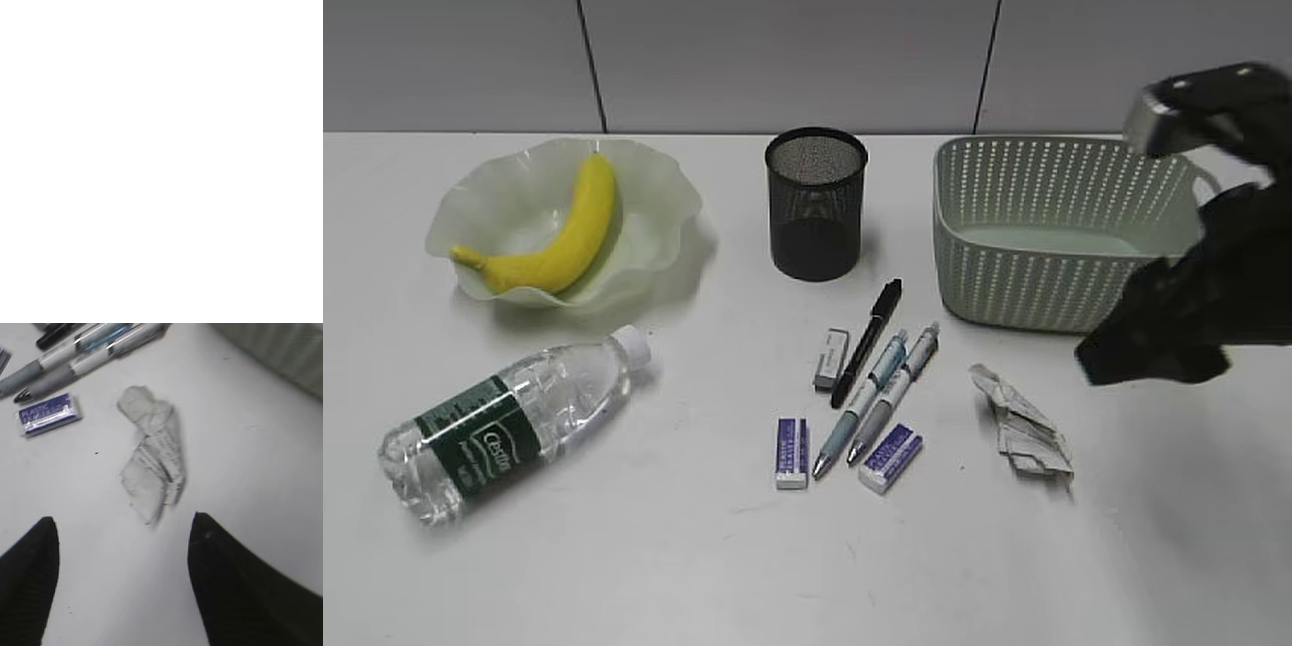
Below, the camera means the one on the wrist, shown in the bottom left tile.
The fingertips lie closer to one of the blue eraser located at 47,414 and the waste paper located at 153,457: the waste paper.
